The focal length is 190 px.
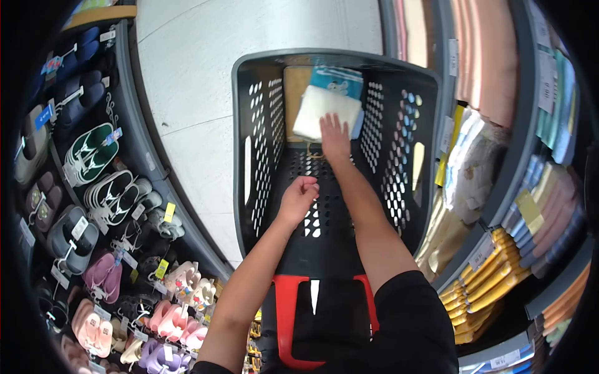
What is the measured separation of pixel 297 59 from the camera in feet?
1.780

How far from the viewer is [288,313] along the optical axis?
349 millimetres

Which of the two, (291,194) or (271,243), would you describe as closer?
(271,243)

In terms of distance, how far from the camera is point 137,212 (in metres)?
0.800

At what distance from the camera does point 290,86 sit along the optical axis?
668 mm

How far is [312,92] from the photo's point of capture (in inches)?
21.76

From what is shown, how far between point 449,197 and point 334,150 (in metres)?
0.371

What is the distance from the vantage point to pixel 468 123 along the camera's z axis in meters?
0.295

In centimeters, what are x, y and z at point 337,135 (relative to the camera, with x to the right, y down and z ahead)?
(9.4, -17.3, 57.3)

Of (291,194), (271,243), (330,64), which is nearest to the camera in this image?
(271,243)

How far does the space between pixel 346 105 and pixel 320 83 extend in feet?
0.422

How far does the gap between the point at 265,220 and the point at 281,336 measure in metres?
0.293

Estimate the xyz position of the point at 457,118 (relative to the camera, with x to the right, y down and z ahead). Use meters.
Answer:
(0.379, -0.185, 0.346)

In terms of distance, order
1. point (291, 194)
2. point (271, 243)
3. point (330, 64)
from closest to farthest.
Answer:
point (271, 243), point (291, 194), point (330, 64)

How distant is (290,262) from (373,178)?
1.305 feet

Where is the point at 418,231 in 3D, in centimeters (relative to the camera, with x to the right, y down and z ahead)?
(24.3, 8.7, 36.0)

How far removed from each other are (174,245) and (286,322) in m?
1.202

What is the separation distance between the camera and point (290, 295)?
376mm

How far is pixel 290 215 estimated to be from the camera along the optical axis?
380 millimetres

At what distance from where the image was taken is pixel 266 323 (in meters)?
0.470

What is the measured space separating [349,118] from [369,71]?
0.219m

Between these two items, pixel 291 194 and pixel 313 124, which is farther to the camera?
pixel 313 124
